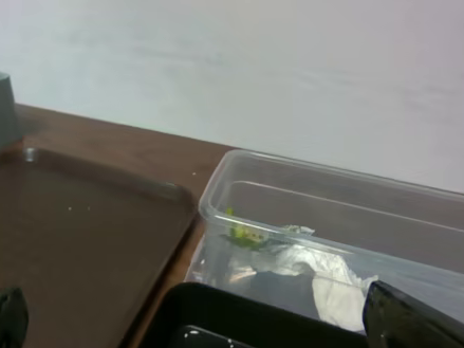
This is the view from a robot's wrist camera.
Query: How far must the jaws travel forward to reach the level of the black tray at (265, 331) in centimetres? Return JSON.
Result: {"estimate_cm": 12.4}
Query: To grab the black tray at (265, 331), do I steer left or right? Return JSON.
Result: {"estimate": "right"}
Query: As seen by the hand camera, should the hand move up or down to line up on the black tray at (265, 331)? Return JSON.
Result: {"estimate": "down"}
